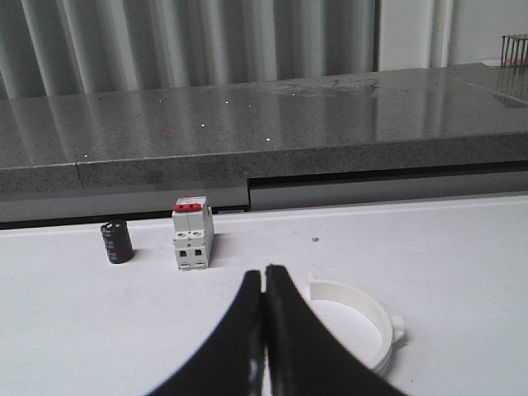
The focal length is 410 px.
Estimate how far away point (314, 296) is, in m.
0.409
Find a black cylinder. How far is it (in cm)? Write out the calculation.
Position in the image: (114, 231)
Endpoints: (112, 220), (122, 263)
Apparent span = √((122 − 112)² + (263 − 220)²) = 44 px
Physical span ≈ 5.3 cm
Distance from the camera = focal length × physical span / apparent span = 410 × 5.3 / 44 = 49.4 cm
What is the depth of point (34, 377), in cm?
34.6
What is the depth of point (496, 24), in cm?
102.4
